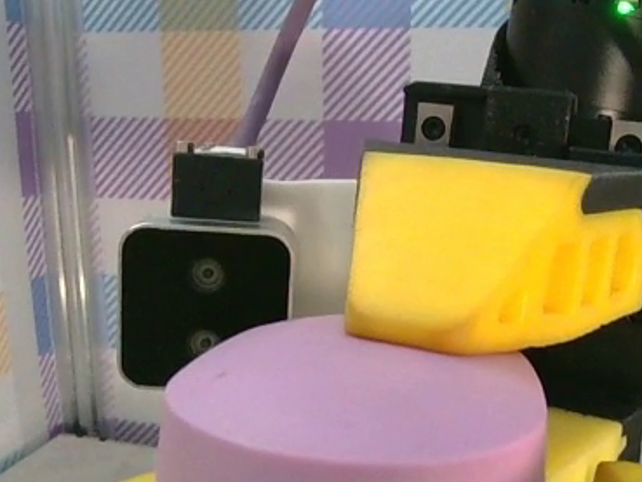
Can you see whether the spot at pixel 321,281 or the spot at pixel 547,254 is farther from the camera?
The spot at pixel 321,281, by depth.
In this image, is the spot at pixel 361,420 over 5.6 inches away from the camera?
no
What's the distance to the spot at pixel 164,153 from the camera position in inches?
Around 29.7 inches.
How far away from the viewer does the spot at pixel 395,369 sit in inches?
3.0 inches.
